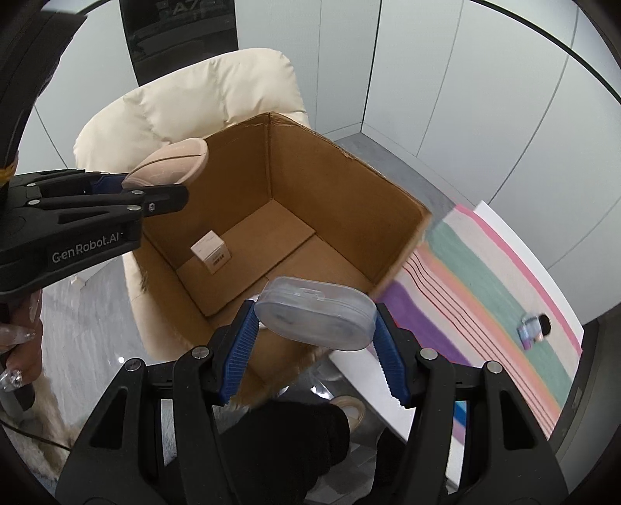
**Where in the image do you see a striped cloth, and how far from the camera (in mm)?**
x=505, y=288, 379 mm

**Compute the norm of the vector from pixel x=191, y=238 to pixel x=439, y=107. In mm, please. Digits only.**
1147

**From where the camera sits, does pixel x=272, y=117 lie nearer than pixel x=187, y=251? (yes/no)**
Yes

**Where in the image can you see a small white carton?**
x=212, y=251

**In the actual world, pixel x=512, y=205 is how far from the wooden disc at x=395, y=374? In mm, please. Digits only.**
Wooden disc not found

